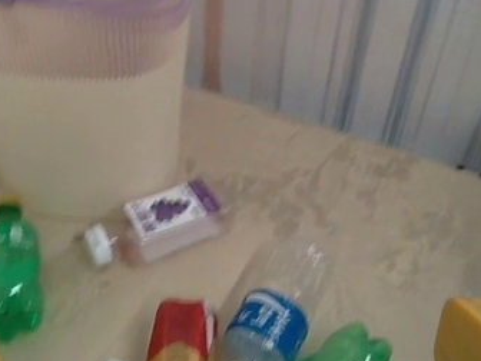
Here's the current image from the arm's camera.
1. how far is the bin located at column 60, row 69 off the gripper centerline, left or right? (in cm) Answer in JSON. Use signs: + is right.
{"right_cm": -13.6}
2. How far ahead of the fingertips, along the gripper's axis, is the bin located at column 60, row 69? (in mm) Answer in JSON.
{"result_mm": 411}
